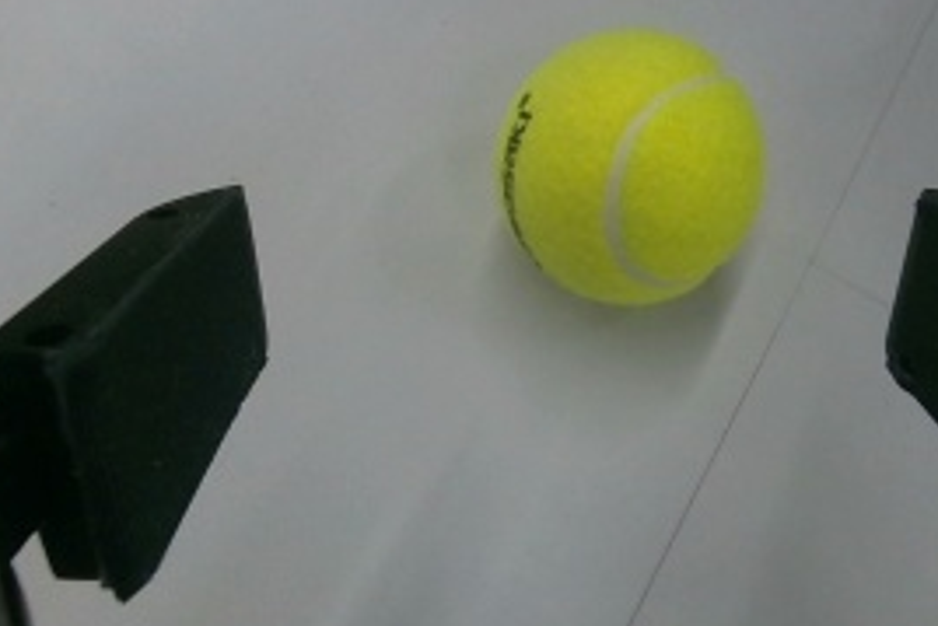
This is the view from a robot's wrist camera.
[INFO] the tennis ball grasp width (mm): 59
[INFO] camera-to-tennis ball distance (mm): 160
